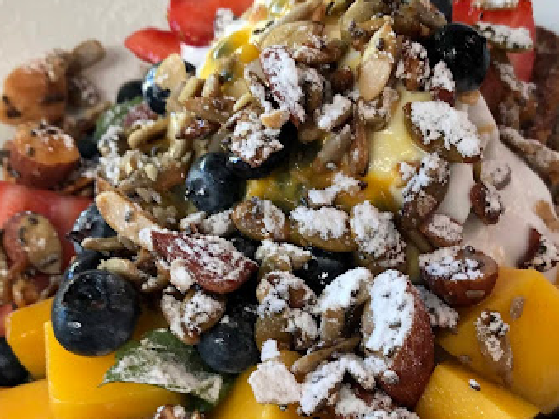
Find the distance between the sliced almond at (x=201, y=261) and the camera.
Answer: 17.9 cm
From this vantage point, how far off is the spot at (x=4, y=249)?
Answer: 22.3 cm
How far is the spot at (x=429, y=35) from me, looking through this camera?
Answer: 19.4 cm
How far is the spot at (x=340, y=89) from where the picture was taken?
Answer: 18.9 cm
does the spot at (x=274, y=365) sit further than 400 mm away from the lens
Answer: no
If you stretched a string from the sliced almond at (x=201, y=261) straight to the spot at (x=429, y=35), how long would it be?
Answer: 5.1 cm
